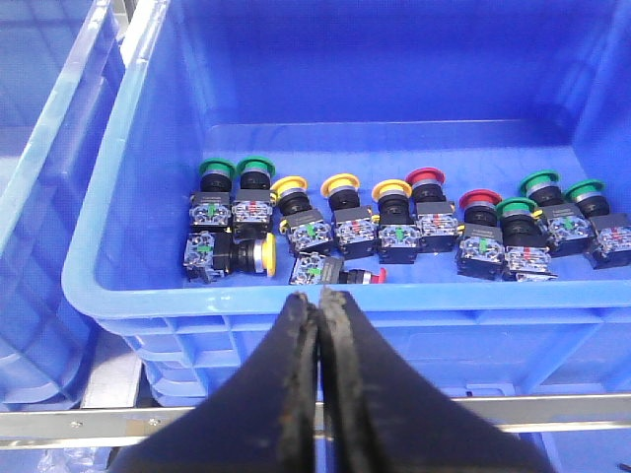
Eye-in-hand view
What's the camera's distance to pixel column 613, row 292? 24.2 centimetres
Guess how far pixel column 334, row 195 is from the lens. 45.2 centimetres
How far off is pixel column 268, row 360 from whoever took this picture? 8.8 centimetres
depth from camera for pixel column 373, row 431 6.3 centimetres
